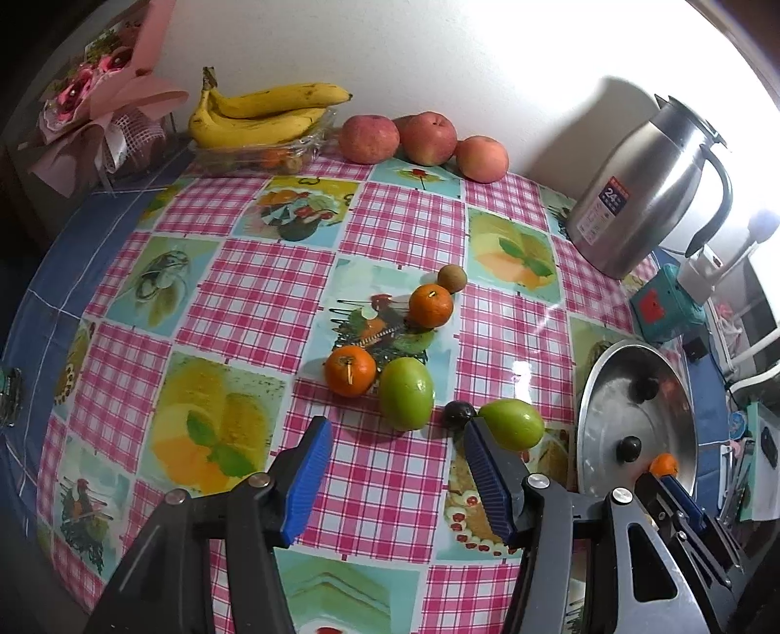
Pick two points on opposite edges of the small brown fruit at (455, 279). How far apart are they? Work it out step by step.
True span ≈ 2.6 cm
Edges: (440, 269), (464, 286)
Span in pixels = √((464 − 440)² + (286 − 269)²) = 29 px
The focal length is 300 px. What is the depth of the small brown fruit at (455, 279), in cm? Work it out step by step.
Distance from the camera = focal length × true span / span in pixels = 300 × 2.6 / 29 = 26.9 cm
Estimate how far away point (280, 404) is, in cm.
21.0
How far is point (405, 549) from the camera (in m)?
0.177
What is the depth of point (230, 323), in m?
0.229
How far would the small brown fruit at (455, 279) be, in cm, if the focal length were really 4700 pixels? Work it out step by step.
Distance from the camera = focal length × true span / span in pixels = 4700 × 2.6 / 29 = 421.4 cm
